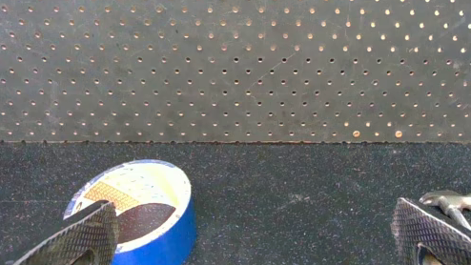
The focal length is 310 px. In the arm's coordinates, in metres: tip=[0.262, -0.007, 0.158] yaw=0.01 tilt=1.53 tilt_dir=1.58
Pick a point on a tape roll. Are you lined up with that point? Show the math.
Tape roll: pixel (146, 186)
Spot straight below the gripper: below the image
Offset right in the image ≈ -0.101 m
Offset up in the image ≈ 0.136 m
Image right, in the arm's axes = (cos(yaw), sin(yaw)) = (cos(0.01), sin(0.01)) = (1.000, 0.010)
Image up, in the arm's axes = (-sin(yaw), cos(yaw)) = (-0.010, 1.000)
Move = offset right × image right + offset up × image up = -0.101 × (1.000, 0.010) + 0.136 × (-0.010, 1.000) = (-0.102, 0.135) m
New position = tip + move = (0.262, -0.007) + (-0.102, 0.135) = (0.160, 0.128) m
Distance to move = √((-0.102)² + 0.135²) = 0.169 m
Lined up (within 0.02 m)? 0.169 ≥ 0.02, so no
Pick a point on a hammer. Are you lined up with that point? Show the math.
Hammer: pixel (449, 200)
Spot straight below the gripper: below the image
Offset right in the image ≈ 0.170 m
Offset up in the image ≈ 0.128 m
Image right, in the arm's axes = (cos(yaw), sin(yaw)) = (cos(0.01), sin(0.01)) = (1.000, 0.010)
Image up, in the arm's axes = (-sin(yaw), cos(yaw)) = (-0.010, 1.000)
Move = offset right × image right + offset up × image up = 0.170 × (1.000, 0.010) + 0.128 × (-0.010, 1.000) = (0.169, 0.130) m
New position = tip + move = (0.262, -0.007) + (0.169, 0.130) = (0.431, 0.123) m
Distance to move = √(0.169² + 0.130²) = 0.213 m
Lined up (within 0.02 m)? 0.213 ≥ 0.02, so no
